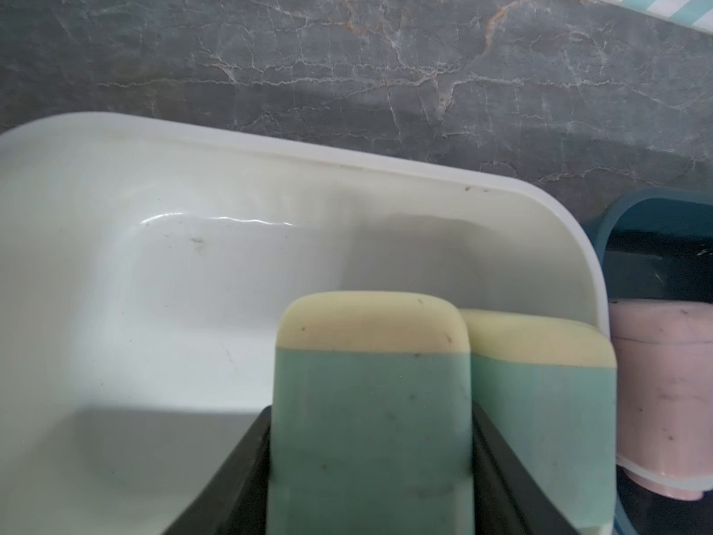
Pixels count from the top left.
Of the point at column 88, row 363 and the point at column 508, row 433, the more remote from the camera is the point at column 88, row 363.
Along the camera's viewing axis, the point at column 493, row 137 is 9.0 inches out.
Between the point at column 555, row 72 and the point at column 156, row 231, the greater distance from the camera belongs to the point at column 555, row 72.
The camera is separated from the point at column 666, row 439 by 5.0 inches.
The distance from the camera to the point at column 282, row 379 is 3.3 inches.
Measured in 3D, the distance from the point at column 493, row 137 to the point at column 88, row 363 is 11.2 inches.
